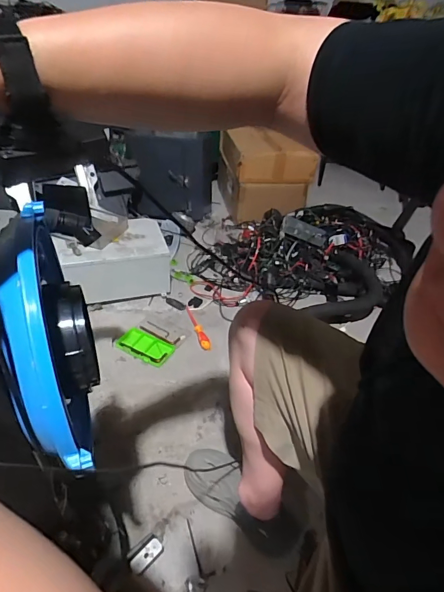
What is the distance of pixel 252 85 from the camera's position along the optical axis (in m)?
0.32

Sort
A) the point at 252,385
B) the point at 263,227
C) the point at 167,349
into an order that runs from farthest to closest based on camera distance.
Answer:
1. the point at 263,227
2. the point at 167,349
3. the point at 252,385

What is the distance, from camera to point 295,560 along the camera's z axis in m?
0.85

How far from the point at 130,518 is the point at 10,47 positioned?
0.96 metres

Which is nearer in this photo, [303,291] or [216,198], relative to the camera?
[303,291]

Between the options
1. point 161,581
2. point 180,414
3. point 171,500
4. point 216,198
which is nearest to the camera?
point 161,581

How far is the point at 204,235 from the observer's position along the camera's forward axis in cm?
190.1

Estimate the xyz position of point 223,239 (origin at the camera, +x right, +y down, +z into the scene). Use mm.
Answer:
(6, -275, 1916)

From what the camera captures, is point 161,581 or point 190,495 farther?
point 190,495

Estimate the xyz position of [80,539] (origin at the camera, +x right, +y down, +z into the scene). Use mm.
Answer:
(-249, 428, 694)

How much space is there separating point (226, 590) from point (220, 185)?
1.85 metres

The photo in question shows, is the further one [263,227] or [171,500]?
[263,227]

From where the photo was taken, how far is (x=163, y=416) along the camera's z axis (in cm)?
112.7

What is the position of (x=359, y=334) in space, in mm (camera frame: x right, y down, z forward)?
(508, 144, 1458)

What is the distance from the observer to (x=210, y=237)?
1.92 m

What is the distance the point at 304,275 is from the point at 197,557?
1.03 meters

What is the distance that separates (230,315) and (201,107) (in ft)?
3.92

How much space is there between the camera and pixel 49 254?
521 millimetres

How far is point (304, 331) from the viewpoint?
69.8 centimetres

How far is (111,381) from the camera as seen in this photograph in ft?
3.98

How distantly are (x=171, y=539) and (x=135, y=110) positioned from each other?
0.90m

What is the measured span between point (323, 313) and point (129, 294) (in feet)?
2.37

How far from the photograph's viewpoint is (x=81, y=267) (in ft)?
4.46
